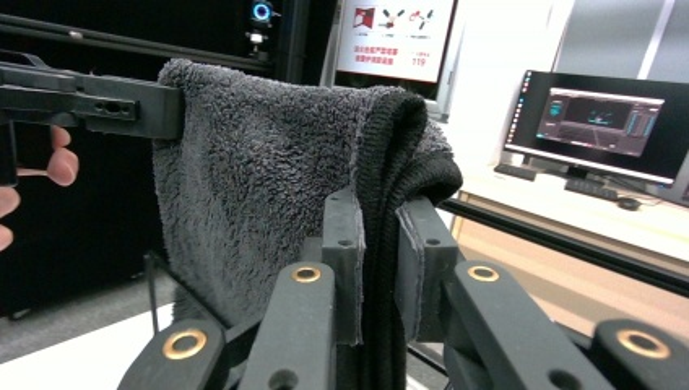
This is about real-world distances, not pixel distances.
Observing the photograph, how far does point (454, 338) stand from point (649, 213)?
1.432 m

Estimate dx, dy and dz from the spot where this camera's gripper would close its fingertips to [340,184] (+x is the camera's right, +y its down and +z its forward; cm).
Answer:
(-1.0, -1.2, 0.3)

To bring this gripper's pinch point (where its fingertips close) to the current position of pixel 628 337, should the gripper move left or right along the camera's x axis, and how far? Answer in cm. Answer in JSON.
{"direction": "right", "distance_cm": 3.5}

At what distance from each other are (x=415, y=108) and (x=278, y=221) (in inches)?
2.75

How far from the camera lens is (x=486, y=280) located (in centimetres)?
6.8

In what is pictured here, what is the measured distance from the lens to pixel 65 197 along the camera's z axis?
1.141 meters

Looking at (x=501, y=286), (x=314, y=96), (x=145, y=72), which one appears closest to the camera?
(x=501, y=286)

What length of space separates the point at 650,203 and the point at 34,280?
213.7 centimetres

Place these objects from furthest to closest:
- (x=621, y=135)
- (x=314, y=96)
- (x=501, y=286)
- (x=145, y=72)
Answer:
(x=621, y=135) → (x=145, y=72) → (x=314, y=96) → (x=501, y=286)

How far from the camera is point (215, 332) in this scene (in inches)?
2.26

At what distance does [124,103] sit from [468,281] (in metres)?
0.162

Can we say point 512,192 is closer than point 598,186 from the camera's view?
Yes

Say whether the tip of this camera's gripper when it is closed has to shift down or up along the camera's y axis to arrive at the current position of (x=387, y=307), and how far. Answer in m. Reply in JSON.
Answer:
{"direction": "down", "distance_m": 0.022}

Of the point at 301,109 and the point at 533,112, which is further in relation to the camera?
the point at 533,112

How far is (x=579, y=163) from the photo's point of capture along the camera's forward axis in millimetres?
1411

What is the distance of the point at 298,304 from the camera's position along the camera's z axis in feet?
0.201

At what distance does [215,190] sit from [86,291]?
150.1 centimetres

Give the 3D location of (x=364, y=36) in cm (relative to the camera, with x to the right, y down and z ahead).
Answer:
(9.1, -66.4, 146.3)

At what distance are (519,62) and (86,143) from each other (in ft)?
5.513

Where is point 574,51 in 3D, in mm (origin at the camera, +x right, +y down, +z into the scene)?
(1034, -648, 1563)

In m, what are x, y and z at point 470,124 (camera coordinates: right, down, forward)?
(0.506, -0.285, 1.399)

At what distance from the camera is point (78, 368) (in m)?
0.429

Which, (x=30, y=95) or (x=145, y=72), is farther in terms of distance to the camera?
(x=145, y=72)

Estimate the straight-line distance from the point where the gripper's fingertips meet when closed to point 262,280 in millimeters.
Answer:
66

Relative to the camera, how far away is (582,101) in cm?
138.2

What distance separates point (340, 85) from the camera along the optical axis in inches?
62.84

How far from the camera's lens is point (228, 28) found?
1290 millimetres
